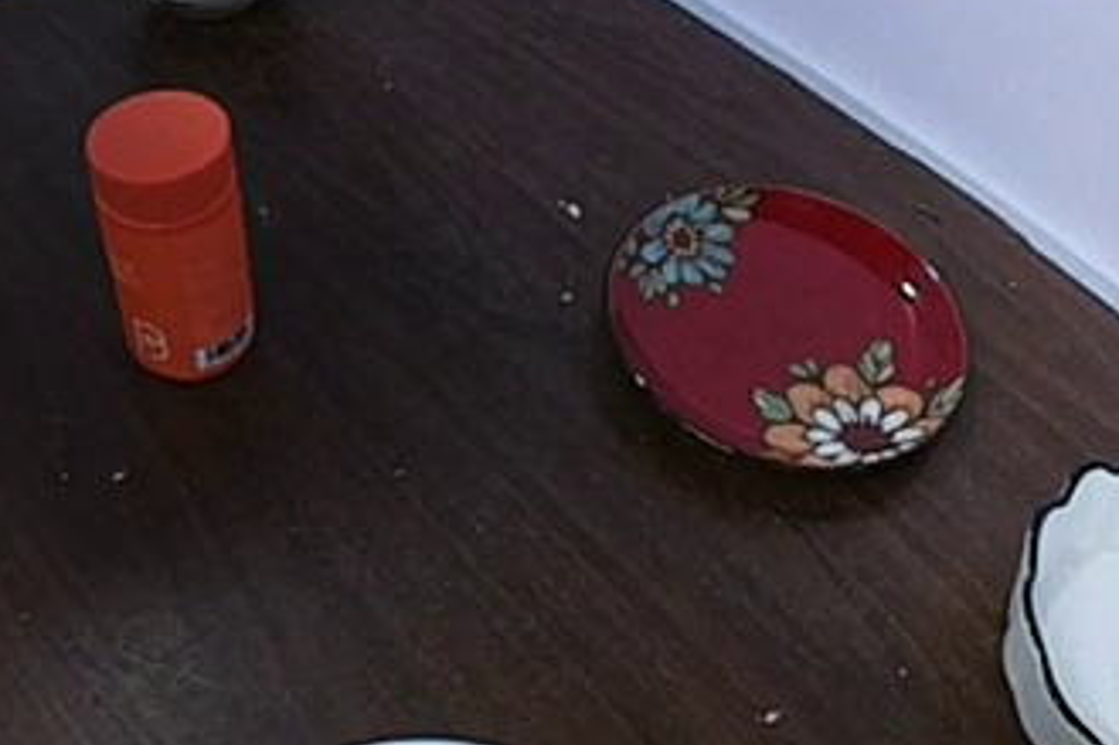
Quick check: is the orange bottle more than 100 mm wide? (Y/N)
N
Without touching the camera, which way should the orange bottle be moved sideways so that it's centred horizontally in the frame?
Right
